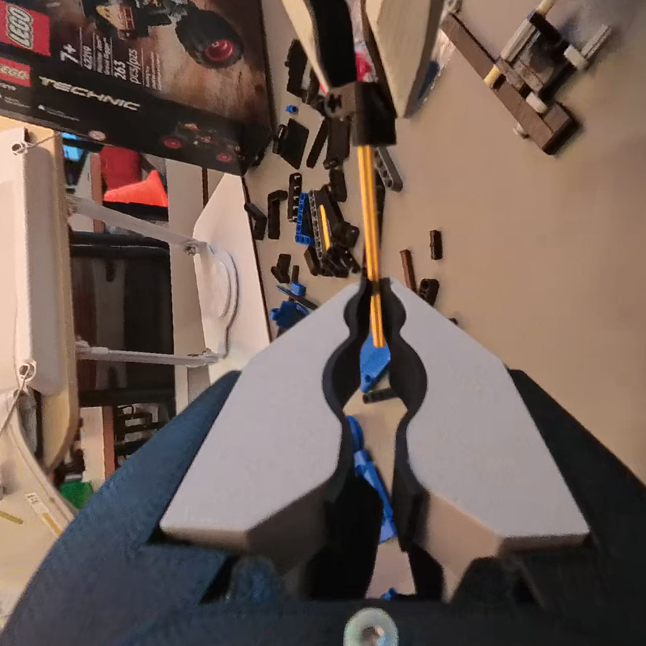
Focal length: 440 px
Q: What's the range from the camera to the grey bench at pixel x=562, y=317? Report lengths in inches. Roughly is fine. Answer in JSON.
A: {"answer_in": 7}
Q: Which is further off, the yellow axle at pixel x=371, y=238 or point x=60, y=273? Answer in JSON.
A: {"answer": "point x=60, y=273"}
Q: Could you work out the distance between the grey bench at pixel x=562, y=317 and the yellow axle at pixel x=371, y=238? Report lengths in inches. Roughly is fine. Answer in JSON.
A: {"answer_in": 4}
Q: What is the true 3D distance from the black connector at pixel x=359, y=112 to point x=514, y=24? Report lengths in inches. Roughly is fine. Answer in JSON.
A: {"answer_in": 5}
